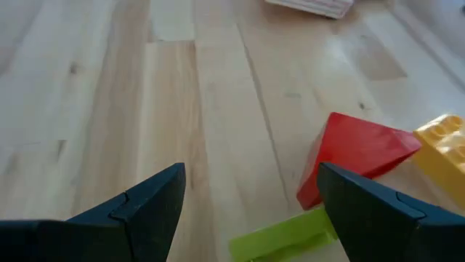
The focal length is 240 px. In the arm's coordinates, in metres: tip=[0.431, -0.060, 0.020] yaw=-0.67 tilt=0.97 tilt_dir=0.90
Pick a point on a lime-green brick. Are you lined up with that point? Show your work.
Lime-green brick: pixel (306, 232)
Where the gripper would land if lowered vertically: (252, 197)
Offset right in the image ≈ 0.021 m
Offset up in the image ≈ -0.024 m
Image right, in the arm's axes = (cos(yaw), sin(yaw)) = (cos(-0.67), sin(-0.67)) = (0.784, -0.621)
Image up, in the arm's axes = (-sin(yaw), cos(yaw)) = (0.621, 0.784)
Move = offset right * image right + offset up * image up = 0.021 * (0.784, -0.621) + (-0.024) * (0.621, 0.784) = (0.002, -0.032) m
New position = tip + move = (0.431, -0.060) + (0.002, -0.032) = (0.433, -0.092) m
Distance to move = sqrt(0.002^2 + (-0.032)^2) = 0.032 m
Lined up (within 0.02 m)? 0.032 >= 0.02, so no
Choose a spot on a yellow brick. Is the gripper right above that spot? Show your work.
Yellow brick: pixel (439, 157)
Where the gripper would land if lowered vertically: (252, 197)
Offset right in the image ≈ 0.108 m
Offset up in the image ≈ 0.018 m
Image right, in the arm's axes = (cos(yaw), sin(yaw)) = (cos(-0.67), sin(-0.67)) = (0.784, -0.621)
Image up, in the arm's axes = (-sin(yaw), cos(yaw)) = (0.621, 0.784)
Move = offset right * image right + offset up * image up = 0.108 * (0.784, -0.621) + 0.018 * (0.621, 0.784) = (0.096, -0.053) m
New position = tip + move = (0.431, -0.060) + (0.096, -0.053) = (0.527, -0.113) m
Distance to move = sqrt(0.096^2 + (-0.053)^2) = 0.110 m
Lined up (within 0.02 m)? 0.110 >= 0.02, so no
